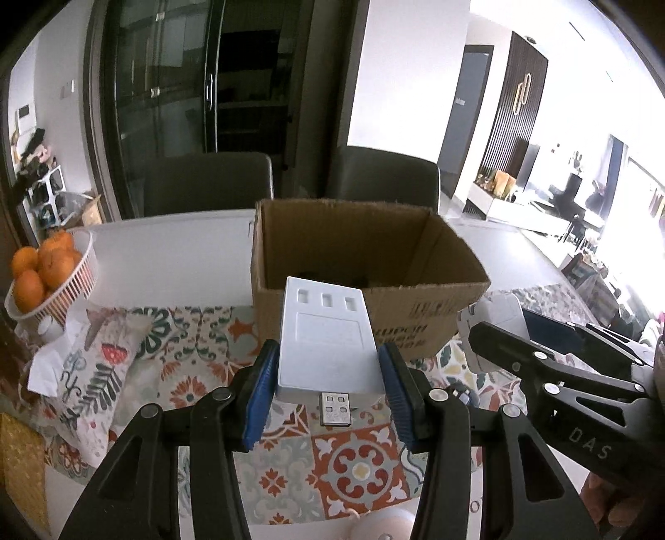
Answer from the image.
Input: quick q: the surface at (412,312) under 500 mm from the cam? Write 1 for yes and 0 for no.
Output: 1
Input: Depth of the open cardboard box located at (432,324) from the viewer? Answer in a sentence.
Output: The open cardboard box located at (432,324) appears at a camera distance of 254 mm.
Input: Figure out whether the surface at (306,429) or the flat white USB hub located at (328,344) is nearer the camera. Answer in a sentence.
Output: Comparing the flat white USB hub located at (328,344) with the surface at (306,429), the nearer to the camera is the flat white USB hub located at (328,344).
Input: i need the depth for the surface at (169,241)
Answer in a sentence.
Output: The range from the camera to the surface at (169,241) is 451 mm.
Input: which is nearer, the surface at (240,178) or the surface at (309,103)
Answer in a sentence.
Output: When the surface at (240,178) and the surface at (309,103) are compared by distance to the camera, the closer is the surface at (240,178).
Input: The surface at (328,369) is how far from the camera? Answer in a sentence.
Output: The surface at (328,369) has a depth from the camera of 107 mm.
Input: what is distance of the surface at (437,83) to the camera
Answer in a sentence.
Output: The surface at (437,83) has a depth from the camera of 1017 mm.
